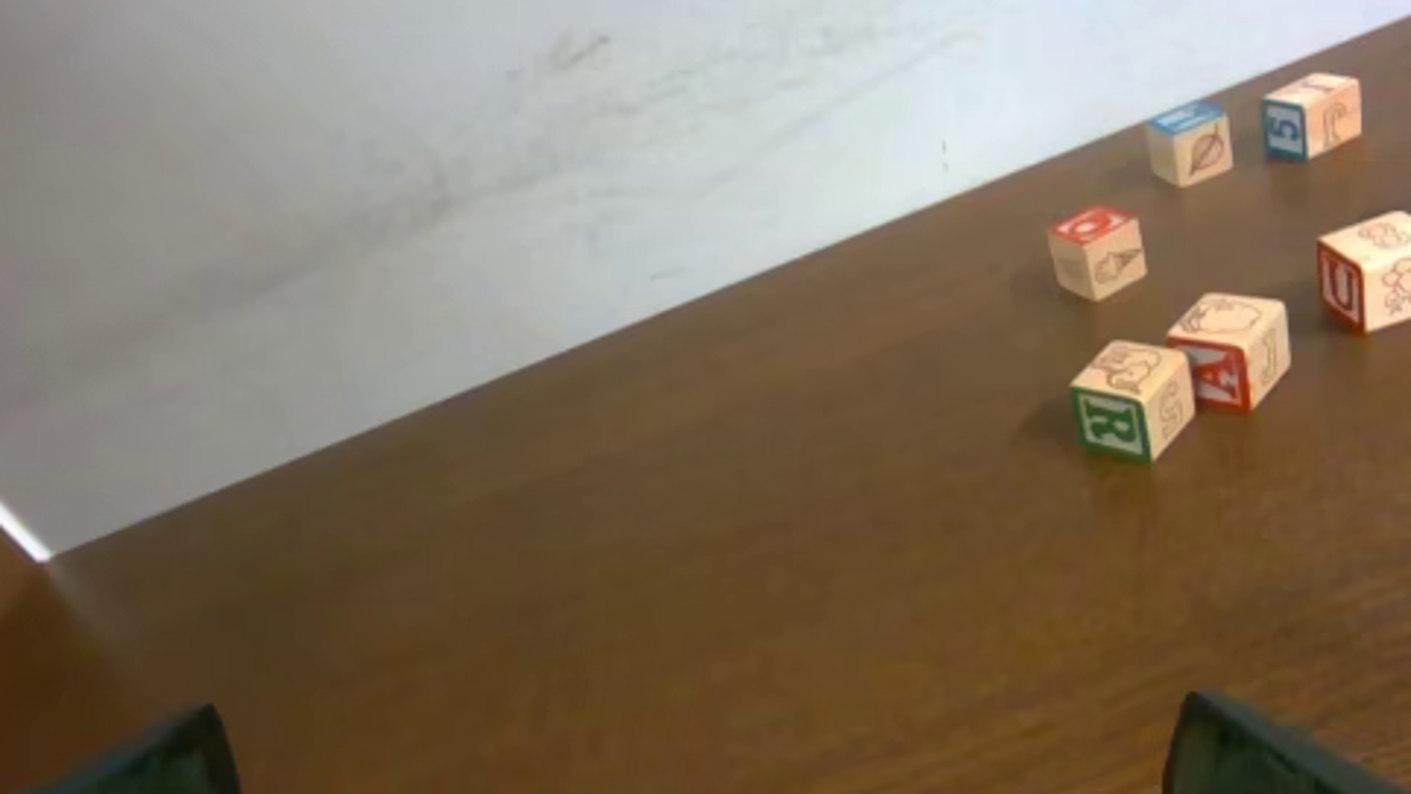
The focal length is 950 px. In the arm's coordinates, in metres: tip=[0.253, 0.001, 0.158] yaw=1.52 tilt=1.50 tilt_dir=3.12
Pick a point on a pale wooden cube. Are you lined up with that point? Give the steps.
Pale wooden cube: at (1228, 335)
Going straight down, the gripper lands: below the image
Error right in the image ≈ 0.149 m
Error up in the image ≈ 0.242 m
Image right, in the arm's axes = (cos(yaw), sin(yaw)) = (cos(1.52), sin(1.52)) = (0.051, 0.999)
Image up, in the arm's axes = (-sin(yaw), cos(yaw)) = (-0.999, 0.051)
Move = error right × image right + error up × image up = 0.149 × (0.051, 0.999) + 0.242 × (-0.999, 0.051) = (-0.234, 0.161) m
Goal = tip + move = (0.253, 0.001) + (-0.234, 0.161) = (0.019, 0.162) m
Length of the move = √((-0.234)² + 0.161²) = 0.284 m
Lined up (within 0.02 m)? 0.284 ≥ 0.02, so no
